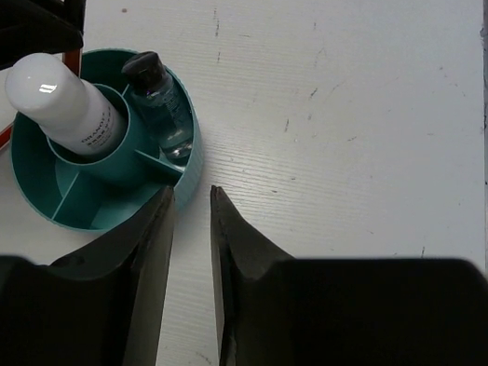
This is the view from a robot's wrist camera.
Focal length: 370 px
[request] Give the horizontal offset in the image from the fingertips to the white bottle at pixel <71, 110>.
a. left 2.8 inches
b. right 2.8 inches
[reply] a
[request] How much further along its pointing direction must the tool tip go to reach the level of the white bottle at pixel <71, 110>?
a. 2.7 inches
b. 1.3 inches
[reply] a
